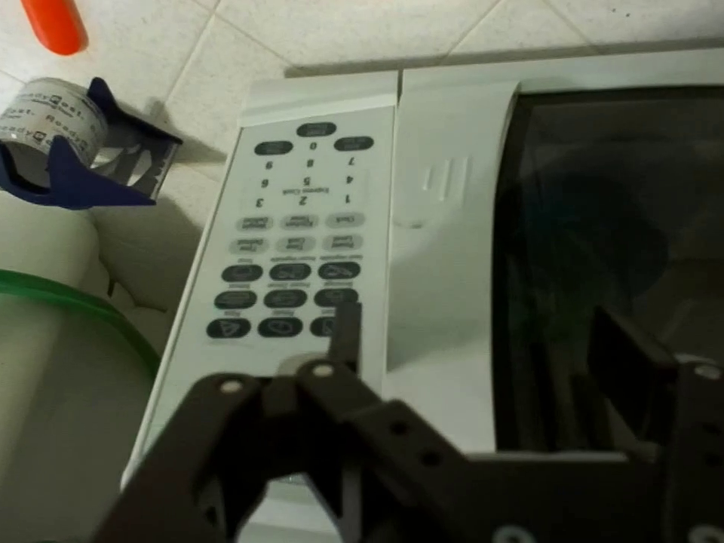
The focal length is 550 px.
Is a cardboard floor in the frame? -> nope
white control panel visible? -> yep
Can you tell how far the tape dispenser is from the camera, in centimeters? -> Roughly 30.1 cm.
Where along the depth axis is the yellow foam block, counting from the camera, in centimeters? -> I can't see the yellow foam block here.
